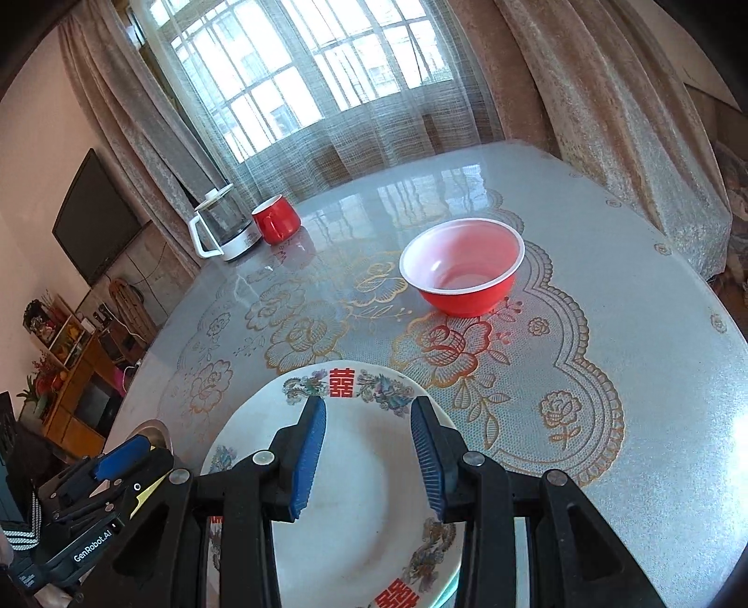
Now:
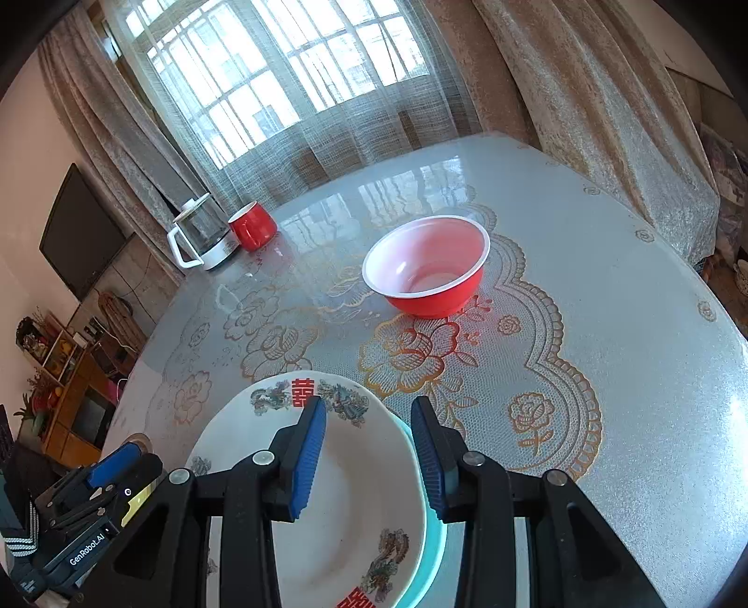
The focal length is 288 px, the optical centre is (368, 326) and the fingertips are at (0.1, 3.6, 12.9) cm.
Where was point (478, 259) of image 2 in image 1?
[514, 262]
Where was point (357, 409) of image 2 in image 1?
[401, 400]
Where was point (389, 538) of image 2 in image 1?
[434, 527]
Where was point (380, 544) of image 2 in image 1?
[424, 533]
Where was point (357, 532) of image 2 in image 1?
[396, 523]
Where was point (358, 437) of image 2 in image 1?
[399, 427]
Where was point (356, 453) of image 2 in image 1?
[396, 444]
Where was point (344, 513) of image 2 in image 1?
[380, 505]
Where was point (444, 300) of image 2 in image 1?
[479, 300]
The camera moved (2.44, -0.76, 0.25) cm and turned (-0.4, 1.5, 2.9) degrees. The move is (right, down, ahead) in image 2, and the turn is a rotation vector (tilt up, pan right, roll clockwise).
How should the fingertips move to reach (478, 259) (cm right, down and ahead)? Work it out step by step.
In image 1: (514, 262)
Lens distortion: too large to triangulate
Depth by eye ≈ 23.0 cm
Right of the camera ≈ 9.5 cm
Down from the camera ≈ -5.8 cm
Offset = (right, down, depth) − fingertips = (9.5, -5.8, 23.0) − (0.1, 3.6, 12.9) = (9.4, -9.4, 10.1) cm
Between the fingers? no
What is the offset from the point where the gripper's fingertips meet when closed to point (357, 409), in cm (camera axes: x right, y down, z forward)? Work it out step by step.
In image 1: (401, 400)
Lens distortion: small
Without the rotation = (401, 400) rotated by (0.4, -1.5, -2.9) degrees = (397, 396)
Disparity in x = 397 − 357 = 40 px
Pixels from centre = 397 − 368 = 29 px
Depth = (focal length × move right − pixels from centre × move ahead) ÷ disparity = (288 × 2.44 − 29 × 0.25) ÷ 40 = (702.72 − 7.25) ÷ 40 = 695.47 ÷ 40 = 17.4 cm
Right of the camera ≈ -0.7 cm
Down from the camera ≈ 5.2 cm
Offset = (right, down, depth) − fingertips = (-0.7, 5.2, 17.4) − (0.1, 3.6, 12.9) = (-0.8, 1.6, 4.5) cm
Between the fingers? no
